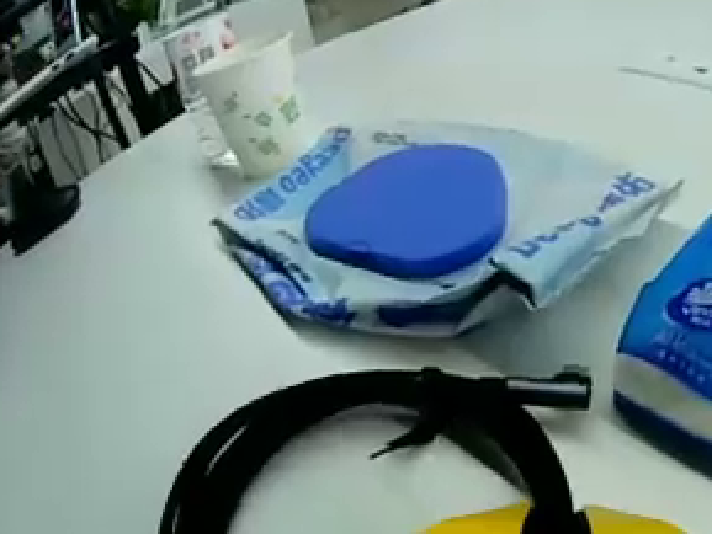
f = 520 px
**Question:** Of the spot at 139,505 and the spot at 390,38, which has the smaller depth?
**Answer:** The spot at 139,505.

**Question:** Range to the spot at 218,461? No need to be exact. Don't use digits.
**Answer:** Sixteen centimetres.

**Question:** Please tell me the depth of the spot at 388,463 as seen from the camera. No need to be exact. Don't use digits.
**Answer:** Sixteen centimetres.

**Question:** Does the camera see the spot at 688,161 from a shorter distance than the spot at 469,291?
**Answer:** No.

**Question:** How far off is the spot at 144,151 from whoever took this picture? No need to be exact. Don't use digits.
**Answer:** Fifty-seven centimetres.

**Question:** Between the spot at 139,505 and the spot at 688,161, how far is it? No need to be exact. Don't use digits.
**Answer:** Thirty centimetres.

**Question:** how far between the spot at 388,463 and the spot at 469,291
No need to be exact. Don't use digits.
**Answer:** Six centimetres.

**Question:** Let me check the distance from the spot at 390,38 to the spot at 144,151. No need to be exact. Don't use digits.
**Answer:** Thirty-three centimetres.

